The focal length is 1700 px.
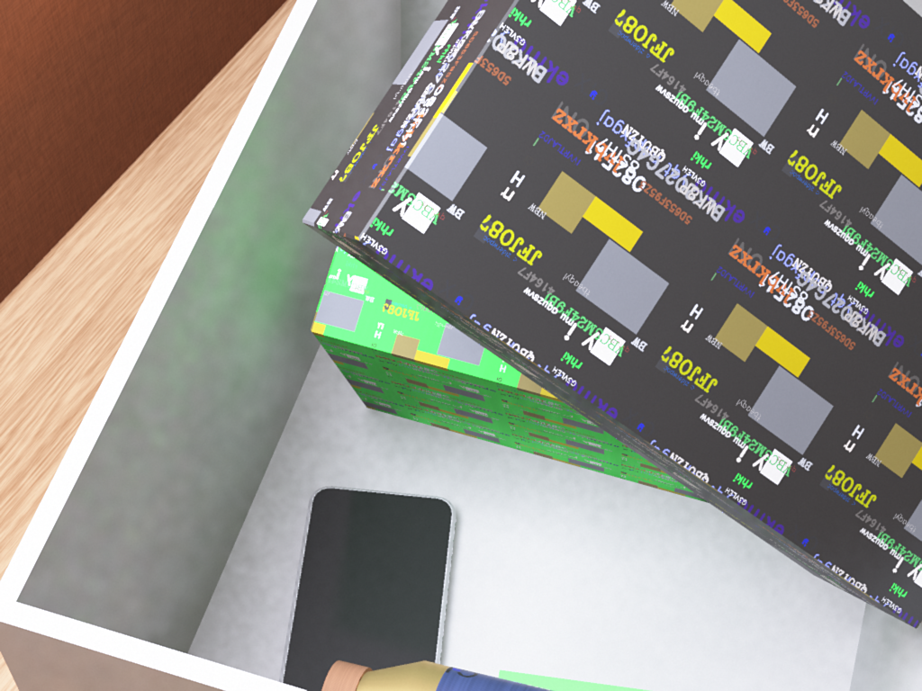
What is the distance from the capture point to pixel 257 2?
3.690 feet

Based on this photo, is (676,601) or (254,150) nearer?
(254,150)

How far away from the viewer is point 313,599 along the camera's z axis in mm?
765

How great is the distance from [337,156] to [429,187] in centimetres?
30.8

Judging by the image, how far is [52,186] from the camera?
1.005 meters

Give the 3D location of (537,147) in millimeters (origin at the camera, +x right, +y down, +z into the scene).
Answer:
(22, -57, 492)

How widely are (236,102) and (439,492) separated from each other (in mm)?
272

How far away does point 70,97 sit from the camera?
3.209ft

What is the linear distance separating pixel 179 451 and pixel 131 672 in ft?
0.477

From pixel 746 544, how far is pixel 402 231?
14.57 inches

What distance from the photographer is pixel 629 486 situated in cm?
81.2

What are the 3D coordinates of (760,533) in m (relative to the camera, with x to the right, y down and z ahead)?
(0.104, 0.065, 0.592)

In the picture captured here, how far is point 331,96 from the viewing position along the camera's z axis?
0.747 m

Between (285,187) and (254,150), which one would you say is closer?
(254,150)

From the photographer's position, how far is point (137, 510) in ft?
2.071

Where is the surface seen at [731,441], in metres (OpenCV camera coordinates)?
(0.084, 0.030, 0.528)

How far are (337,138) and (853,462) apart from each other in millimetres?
322

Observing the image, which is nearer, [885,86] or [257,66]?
[885,86]

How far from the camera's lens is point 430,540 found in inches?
30.85

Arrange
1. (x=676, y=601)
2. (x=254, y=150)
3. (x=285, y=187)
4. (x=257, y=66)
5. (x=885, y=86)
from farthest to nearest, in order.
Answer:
(x=257, y=66)
(x=676, y=601)
(x=285, y=187)
(x=254, y=150)
(x=885, y=86)

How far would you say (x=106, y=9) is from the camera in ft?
3.180

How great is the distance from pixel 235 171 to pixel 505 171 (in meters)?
0.179

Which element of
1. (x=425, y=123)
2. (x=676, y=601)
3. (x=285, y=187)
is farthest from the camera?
(x=676, y=601)
